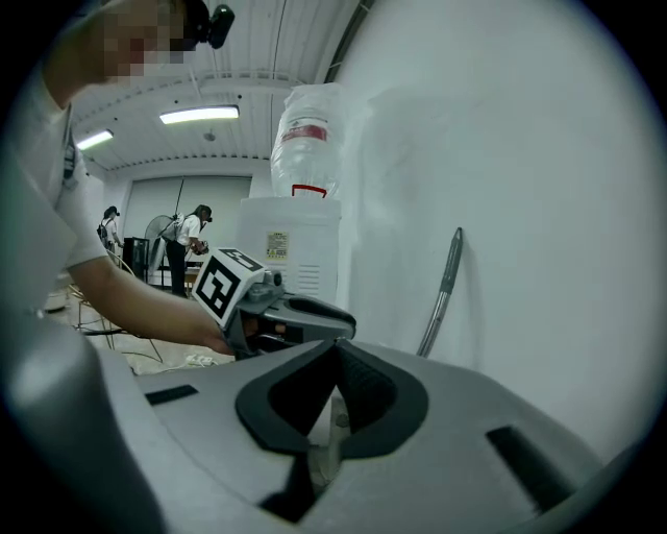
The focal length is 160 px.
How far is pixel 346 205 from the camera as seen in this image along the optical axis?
0.72 metres

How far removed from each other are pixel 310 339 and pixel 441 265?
0.878 ft

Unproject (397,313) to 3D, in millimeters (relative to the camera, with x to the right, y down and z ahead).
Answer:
(154, 138, 380)

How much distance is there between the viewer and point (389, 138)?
427 mm

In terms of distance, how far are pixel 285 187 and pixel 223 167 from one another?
140.53 inches

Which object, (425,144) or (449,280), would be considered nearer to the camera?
(449,280)

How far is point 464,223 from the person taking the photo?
228 millimetres

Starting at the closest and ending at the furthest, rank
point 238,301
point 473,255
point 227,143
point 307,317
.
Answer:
point 238,301, point 307,317, point 473,255, point 227,143

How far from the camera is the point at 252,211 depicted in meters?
0.38

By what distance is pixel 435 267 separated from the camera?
0.940 ft

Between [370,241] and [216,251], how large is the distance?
0.46 meters

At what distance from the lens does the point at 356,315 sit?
0.57 metres

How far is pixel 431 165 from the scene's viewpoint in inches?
11.36

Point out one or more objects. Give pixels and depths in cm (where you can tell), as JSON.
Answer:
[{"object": "bottle", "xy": [307, 142], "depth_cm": 43.8}, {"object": "ribbed white ceiling", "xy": [260, 47]}]

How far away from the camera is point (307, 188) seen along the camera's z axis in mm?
449

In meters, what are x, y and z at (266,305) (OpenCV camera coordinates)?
(-0.078, 0.050, 0.163)

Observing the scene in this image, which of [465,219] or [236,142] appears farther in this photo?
[236,142]

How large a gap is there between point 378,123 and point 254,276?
665 millimetres
